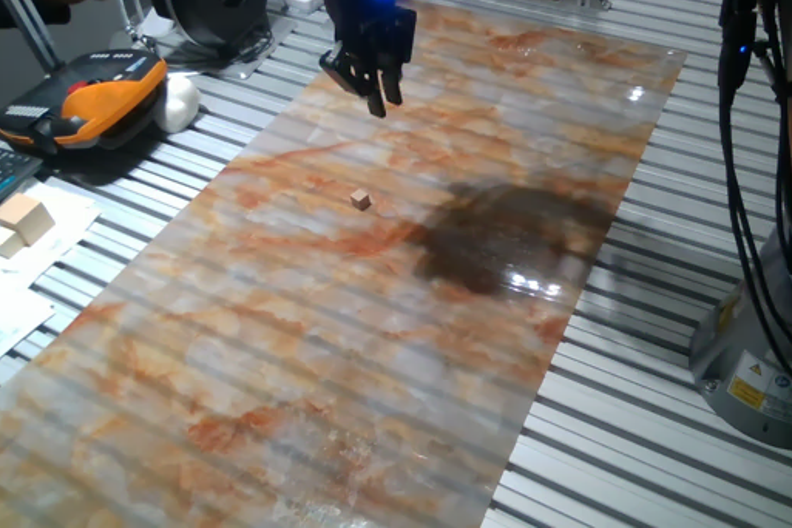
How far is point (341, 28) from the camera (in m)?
0.732
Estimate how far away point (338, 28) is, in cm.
73.4
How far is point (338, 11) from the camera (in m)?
0.718
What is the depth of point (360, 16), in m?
0.716
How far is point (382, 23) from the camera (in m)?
0.765
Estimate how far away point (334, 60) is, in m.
0.736
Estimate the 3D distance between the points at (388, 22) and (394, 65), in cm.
5.1
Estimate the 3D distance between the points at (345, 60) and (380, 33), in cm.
5.2
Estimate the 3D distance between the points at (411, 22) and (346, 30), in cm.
9.7
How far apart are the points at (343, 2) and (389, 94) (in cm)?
15.2
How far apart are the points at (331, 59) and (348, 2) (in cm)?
6.3
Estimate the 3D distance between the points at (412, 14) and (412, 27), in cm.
1.4
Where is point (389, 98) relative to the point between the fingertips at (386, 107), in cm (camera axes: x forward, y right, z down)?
0.7, 0.3, -1.2
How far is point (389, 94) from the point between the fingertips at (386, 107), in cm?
1.6
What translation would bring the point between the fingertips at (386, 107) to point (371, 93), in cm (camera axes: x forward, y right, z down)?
-4.1, -1.2, -0.7
